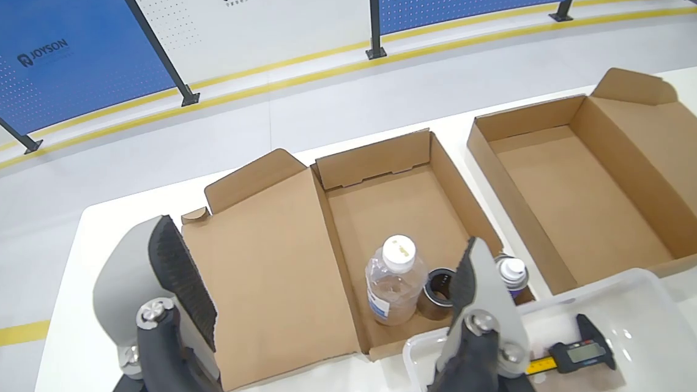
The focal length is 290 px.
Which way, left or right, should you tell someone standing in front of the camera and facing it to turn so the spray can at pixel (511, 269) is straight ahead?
left

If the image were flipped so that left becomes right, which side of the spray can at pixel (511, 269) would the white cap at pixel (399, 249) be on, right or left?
right

